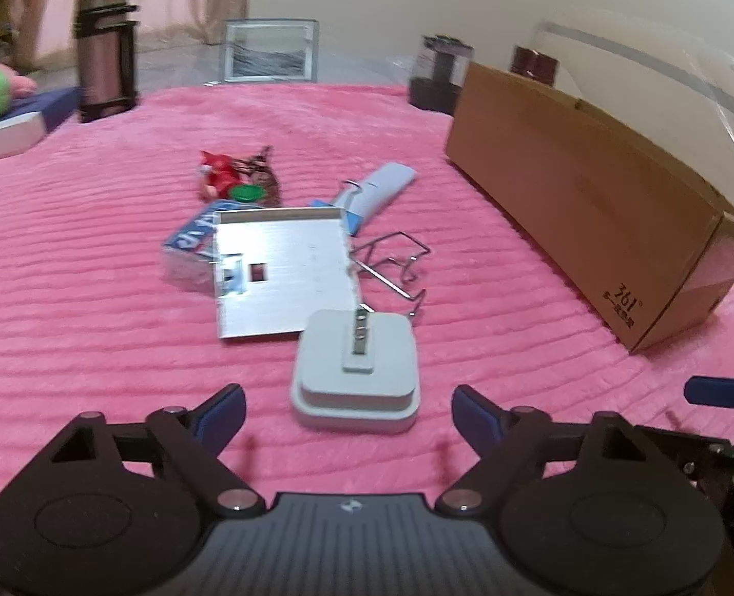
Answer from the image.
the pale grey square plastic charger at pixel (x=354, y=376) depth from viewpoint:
17.8 cm
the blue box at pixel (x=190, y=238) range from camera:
24.5 cm
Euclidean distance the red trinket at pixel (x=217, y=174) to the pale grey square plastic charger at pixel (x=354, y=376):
23.9 cm
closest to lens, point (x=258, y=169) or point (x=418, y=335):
Point (x=418, y=335)
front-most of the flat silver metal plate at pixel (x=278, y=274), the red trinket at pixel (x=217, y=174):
The flat silver metal plate
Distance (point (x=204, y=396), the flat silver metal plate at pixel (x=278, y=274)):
8.9 cm
